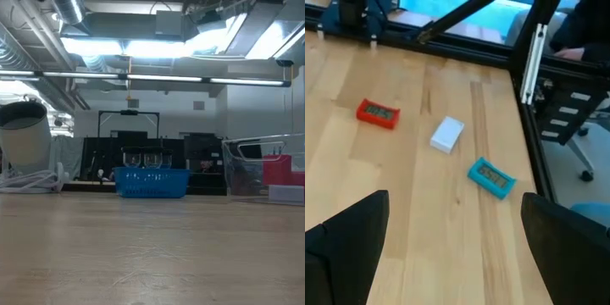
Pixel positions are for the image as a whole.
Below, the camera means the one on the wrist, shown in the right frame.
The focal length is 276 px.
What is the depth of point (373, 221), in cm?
8.6
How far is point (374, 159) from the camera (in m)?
0.395
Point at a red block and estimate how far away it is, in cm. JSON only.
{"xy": [377, 113], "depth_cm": 43.6}
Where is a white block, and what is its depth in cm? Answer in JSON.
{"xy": [446, 134], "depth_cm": 43.4}
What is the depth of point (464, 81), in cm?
55.4
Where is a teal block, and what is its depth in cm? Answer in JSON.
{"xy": [491, 177], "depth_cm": 40.0}
